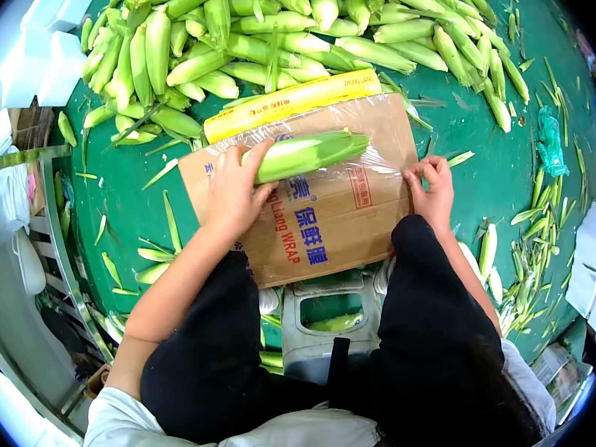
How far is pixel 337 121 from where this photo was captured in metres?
0.356

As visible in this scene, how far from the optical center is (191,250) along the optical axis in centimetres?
29.3

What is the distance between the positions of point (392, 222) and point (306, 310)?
1.473 feet

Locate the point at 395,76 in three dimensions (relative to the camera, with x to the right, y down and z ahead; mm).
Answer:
(270, -394, 483)

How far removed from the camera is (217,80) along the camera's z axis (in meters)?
0.471

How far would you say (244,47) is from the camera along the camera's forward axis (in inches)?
15.28

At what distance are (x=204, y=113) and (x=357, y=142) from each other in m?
0.447

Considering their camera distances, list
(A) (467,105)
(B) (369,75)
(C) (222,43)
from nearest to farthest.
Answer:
(C) (222,43) → (B) (369,75) → (A) (467,105)

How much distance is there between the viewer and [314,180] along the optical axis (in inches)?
15.21

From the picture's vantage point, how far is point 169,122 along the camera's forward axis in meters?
0.506

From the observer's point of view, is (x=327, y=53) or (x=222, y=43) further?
(x=327, y=53)

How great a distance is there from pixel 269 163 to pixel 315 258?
200 millimetres

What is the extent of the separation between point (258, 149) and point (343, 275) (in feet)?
1.537

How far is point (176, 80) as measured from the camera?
1.354 ft

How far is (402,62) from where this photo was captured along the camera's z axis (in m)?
0.447

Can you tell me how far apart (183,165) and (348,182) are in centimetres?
30.9

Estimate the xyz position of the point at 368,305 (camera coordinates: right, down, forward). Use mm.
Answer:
(176, 202, 527)

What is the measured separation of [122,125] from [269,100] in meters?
0.436

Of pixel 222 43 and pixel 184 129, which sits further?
pixel 184 129

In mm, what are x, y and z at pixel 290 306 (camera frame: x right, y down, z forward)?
(-19, 218, 577)

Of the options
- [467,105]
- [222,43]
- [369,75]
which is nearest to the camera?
[222,43]

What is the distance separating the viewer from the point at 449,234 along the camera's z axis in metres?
0.326
